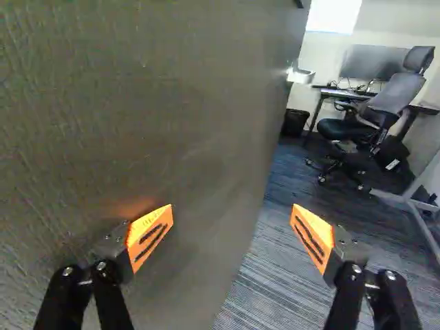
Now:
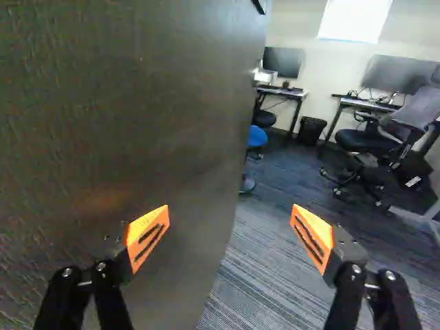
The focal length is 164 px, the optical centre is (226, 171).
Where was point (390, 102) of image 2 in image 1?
[367, 90]
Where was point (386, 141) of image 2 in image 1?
[364, 127]
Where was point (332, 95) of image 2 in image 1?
[312, 87]
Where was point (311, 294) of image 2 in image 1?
[300, 277]
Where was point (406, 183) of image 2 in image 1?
[386, 167]
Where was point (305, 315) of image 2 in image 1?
[295, 297]
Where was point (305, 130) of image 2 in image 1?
[289, 122]
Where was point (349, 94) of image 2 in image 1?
[329, 85]
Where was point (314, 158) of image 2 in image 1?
[299, 148]
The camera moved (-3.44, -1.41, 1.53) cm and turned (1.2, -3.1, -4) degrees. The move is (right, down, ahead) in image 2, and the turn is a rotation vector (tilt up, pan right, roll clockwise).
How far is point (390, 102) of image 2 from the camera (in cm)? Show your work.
In image 1: (367, 90)
Lens distortion: too large to triangulate
Estimated depth: about 206.2 cm
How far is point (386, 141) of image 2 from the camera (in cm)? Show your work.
In image 1: (364, 127)
Lens distortion: small
Corrected for the turn = (364, 127) rotated by (-1.2, 3.1, 4) degrees = (382, 139)
Disparity in x = 382 - 386 = -4 px, too small to triangulate
Estimated depth: about 148.0 cm
